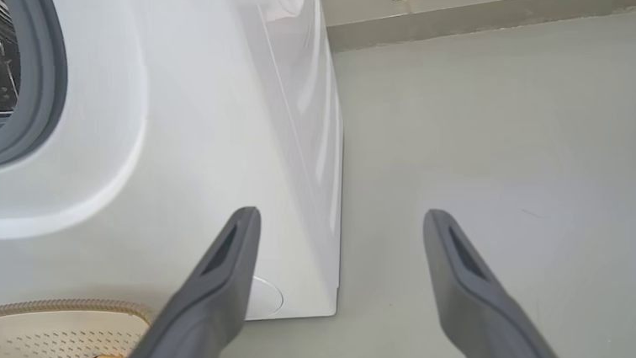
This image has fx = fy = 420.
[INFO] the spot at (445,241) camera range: 93 mm
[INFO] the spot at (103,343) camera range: 481 mm
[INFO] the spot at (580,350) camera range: 434 mm
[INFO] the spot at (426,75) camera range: 886 mm
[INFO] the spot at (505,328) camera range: 72 mm
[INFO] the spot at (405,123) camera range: 774 mm
